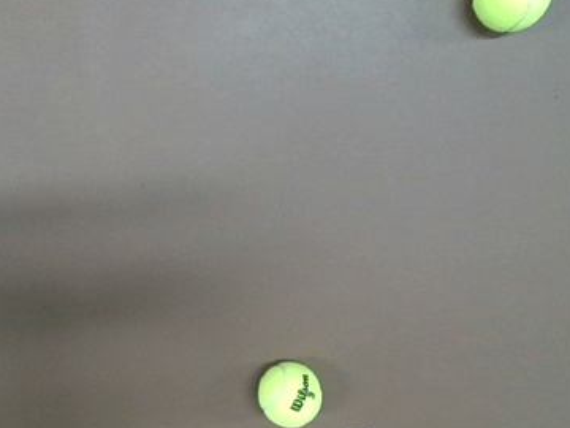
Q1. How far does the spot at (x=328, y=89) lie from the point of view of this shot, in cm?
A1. 63.3cm.

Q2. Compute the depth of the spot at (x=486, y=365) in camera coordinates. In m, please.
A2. It's about 0.714m away.

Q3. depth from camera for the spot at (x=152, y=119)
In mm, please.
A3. Depth: 623mm.

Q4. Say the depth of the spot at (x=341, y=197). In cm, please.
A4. Roughly 65.8cm from the viewpoint.

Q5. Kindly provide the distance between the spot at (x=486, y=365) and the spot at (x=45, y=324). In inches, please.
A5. It's about 19.6in.

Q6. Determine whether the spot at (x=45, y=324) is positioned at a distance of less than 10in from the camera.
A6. No.

